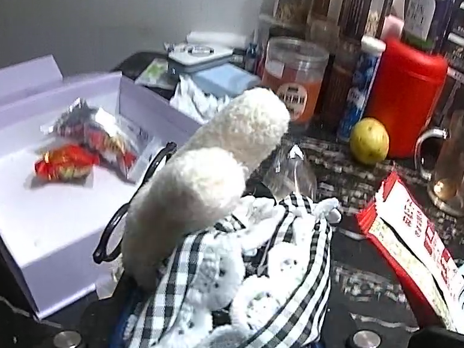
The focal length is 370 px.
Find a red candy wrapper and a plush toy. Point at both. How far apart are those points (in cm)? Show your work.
Red candy wrapper: pixel (65, 164), depth ≈ 33.6 cm
Plush toy: pixel (199, 186), depth ≈ 7.3 cm
Difference in the image plane ≈ 14.0 cm
Depth difference = 33.6 - 7.3 = 26.3 cm
Total distance = sqrt(difference in the image plane^2 + depth difference^2) = sqrt(14.0^2 + 26.3^2) = 29.8 cm
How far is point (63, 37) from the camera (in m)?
0.738
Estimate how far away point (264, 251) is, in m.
0.085
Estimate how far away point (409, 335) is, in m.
0.254
